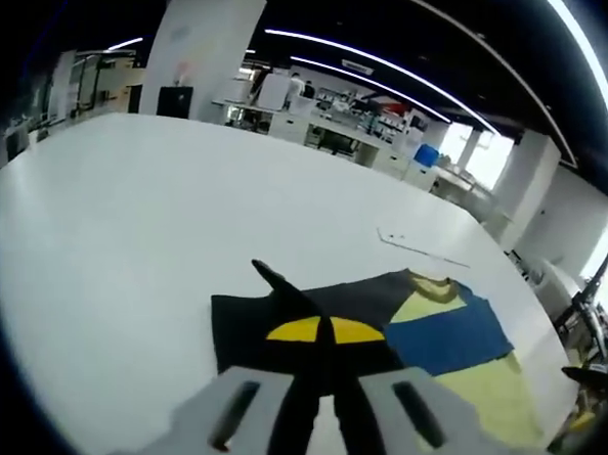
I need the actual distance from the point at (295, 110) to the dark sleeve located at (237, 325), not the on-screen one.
Approximately 229.0 cm
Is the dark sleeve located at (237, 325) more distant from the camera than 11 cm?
Yes
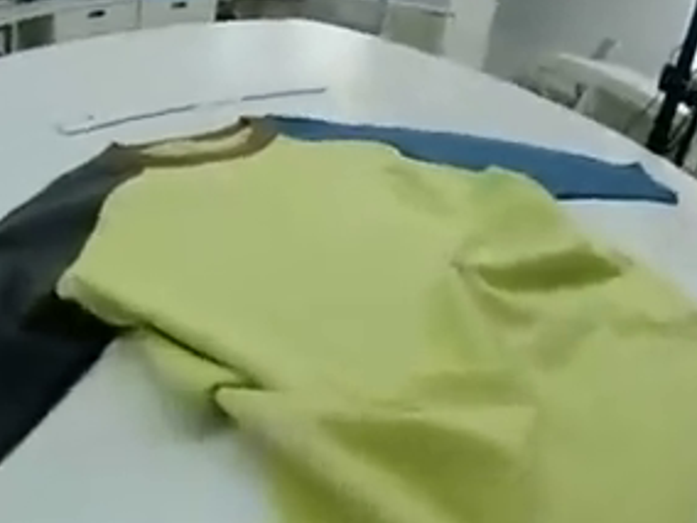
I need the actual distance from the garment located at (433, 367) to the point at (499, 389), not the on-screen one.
Approximately 2.9 cm
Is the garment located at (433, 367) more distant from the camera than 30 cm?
No
